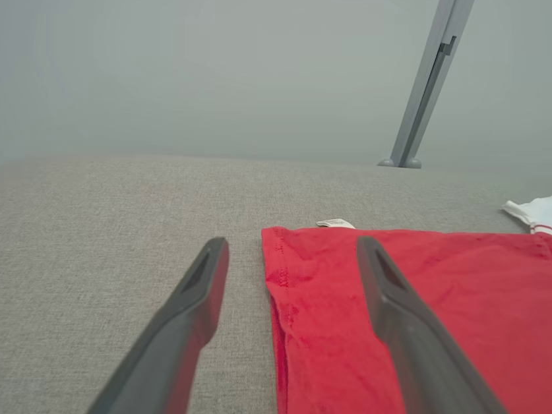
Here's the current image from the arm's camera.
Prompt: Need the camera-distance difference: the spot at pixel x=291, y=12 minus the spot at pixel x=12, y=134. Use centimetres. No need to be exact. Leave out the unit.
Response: -10

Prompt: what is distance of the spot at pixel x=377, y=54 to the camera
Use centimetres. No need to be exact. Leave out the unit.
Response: 62

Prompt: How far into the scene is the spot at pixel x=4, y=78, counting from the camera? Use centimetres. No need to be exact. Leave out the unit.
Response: 61

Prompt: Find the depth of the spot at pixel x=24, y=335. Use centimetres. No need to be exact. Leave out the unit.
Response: 20

